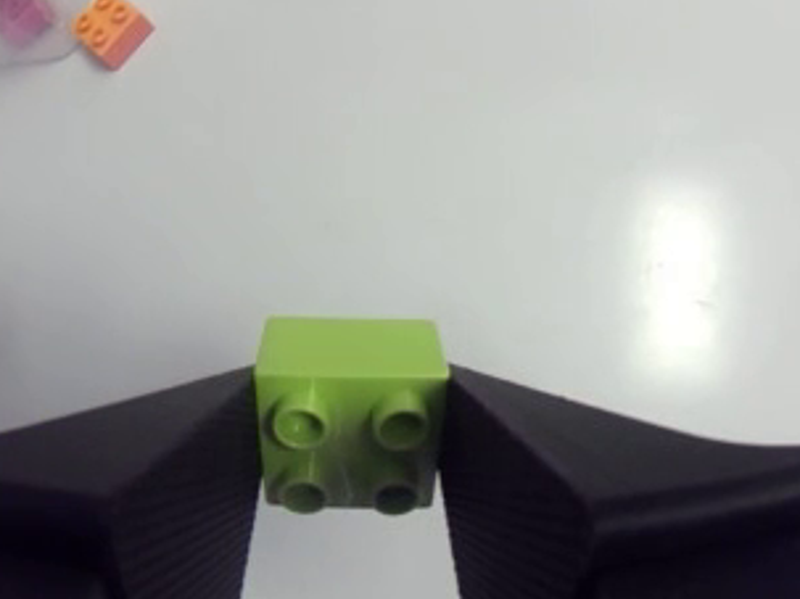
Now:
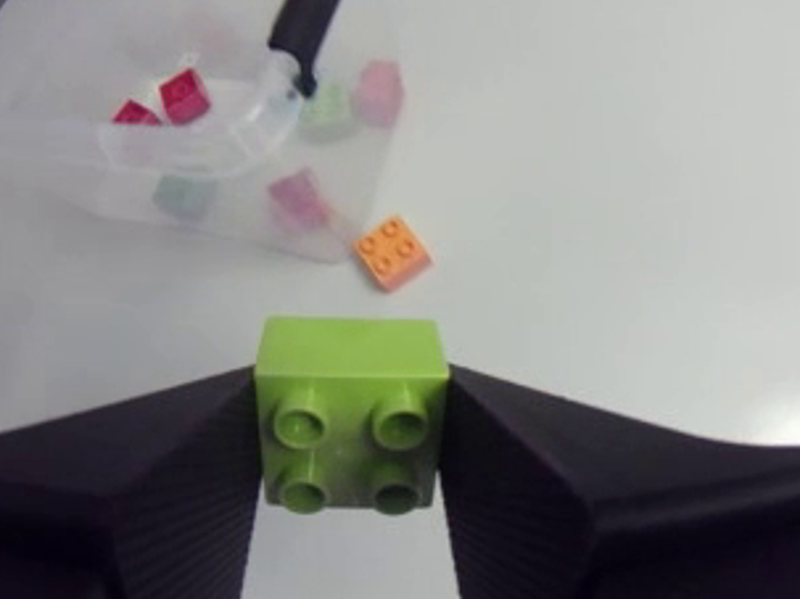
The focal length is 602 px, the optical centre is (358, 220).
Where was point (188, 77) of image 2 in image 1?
out of view
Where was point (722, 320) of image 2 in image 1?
[483, 14]
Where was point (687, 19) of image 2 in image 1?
out of view
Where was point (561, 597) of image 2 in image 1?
on the gripper
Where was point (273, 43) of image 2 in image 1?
out of view
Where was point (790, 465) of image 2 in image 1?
on the gripper
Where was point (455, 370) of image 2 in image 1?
on the gripper
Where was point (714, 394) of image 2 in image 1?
[490, 92]
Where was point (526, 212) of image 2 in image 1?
out of view
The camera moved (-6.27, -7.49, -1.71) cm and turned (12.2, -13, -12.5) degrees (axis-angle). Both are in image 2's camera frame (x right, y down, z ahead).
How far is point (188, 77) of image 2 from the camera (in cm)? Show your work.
In image 1: out of view, so can't triangulate
Depth ≈ 44.8 cm
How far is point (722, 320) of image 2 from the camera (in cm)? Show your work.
In image 1: (483, 14)
Lens distortion: too large to triangulate
Depth ≈ 28.4 cm
